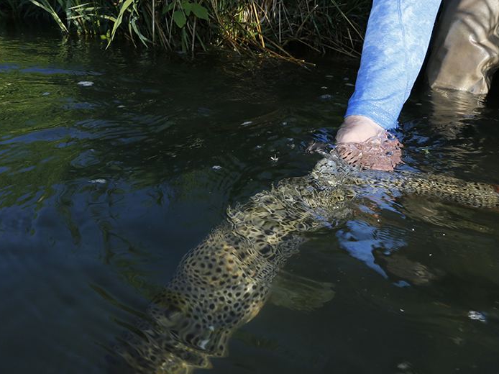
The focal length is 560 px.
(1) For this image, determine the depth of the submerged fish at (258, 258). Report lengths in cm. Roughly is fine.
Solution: 72 centimeters
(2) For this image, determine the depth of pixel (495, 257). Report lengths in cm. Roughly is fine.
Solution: 74 centimeters
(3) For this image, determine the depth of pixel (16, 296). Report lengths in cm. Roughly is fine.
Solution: 63 centimeters
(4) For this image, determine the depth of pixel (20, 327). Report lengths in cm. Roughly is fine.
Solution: 59 centimeters
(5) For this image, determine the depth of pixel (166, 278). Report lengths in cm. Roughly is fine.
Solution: 67 centimeters
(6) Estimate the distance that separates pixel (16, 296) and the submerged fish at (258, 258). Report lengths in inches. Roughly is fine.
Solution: 11 inches
